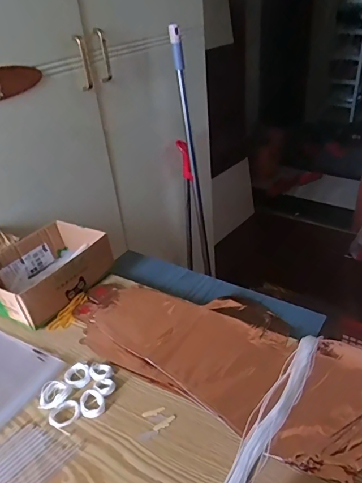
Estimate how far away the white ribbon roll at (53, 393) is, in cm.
48.6
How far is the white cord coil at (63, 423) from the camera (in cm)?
46.6
